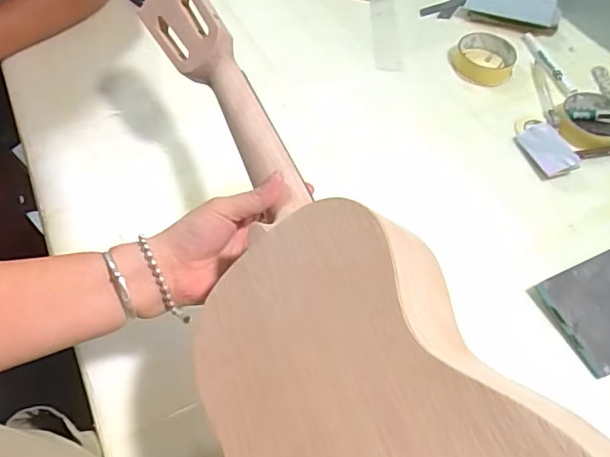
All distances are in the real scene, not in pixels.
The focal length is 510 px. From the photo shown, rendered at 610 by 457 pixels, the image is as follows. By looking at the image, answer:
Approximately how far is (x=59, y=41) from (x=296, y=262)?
60.9 cm

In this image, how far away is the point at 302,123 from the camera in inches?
24.92

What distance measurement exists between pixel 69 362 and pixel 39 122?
32.5 centimetres

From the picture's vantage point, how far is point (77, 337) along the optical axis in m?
0.333

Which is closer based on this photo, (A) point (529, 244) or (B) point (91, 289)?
(B) point (91, 289)

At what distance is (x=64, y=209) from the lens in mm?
550

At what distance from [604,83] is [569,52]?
0.069 metres

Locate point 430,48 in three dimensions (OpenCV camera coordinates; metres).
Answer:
(0.175, -0.253, 0.714)

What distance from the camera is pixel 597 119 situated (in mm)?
619

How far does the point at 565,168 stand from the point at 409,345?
1.475ft

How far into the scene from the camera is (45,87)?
67.0 centimetres

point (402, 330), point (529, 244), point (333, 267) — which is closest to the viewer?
point (402, 330)

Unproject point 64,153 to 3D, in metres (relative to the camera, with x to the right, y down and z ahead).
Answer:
(-0.283, -0.088, 0.599)

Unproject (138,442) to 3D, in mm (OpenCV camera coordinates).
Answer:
(-140, 180, 430)

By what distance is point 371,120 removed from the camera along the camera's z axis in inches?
24.83

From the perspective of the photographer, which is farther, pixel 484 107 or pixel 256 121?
pixel 484 107

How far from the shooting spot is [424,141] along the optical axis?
0.614 m

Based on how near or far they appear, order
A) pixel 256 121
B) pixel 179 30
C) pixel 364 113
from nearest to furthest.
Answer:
pixel 256 121, pixel 179 30, pixel 364 113

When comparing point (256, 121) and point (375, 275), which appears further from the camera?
point (256, 121)

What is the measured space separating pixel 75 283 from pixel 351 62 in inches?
18.95

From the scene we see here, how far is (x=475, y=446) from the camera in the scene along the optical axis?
0.198 metres

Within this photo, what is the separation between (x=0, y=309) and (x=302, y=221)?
189 millimetres

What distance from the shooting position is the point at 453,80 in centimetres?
66.9
